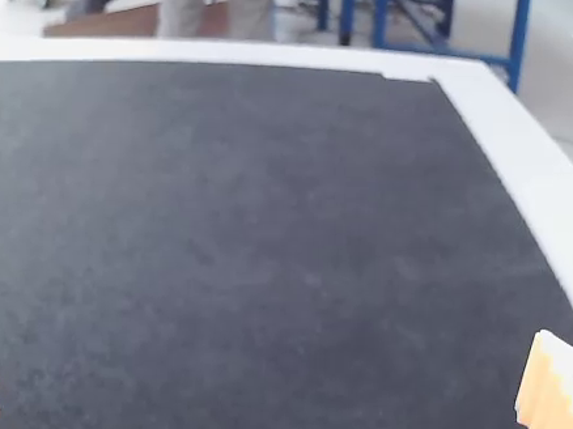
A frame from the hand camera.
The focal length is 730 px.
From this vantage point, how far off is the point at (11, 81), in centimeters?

~85.7 centimeters

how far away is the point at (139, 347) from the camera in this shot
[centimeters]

~42.1 centimeters

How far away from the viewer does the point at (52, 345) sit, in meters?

~0.413 meters

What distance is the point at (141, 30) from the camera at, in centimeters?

~305.5 centimeters

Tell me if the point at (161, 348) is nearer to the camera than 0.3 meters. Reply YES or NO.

NO

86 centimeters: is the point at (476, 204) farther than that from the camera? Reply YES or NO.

NO

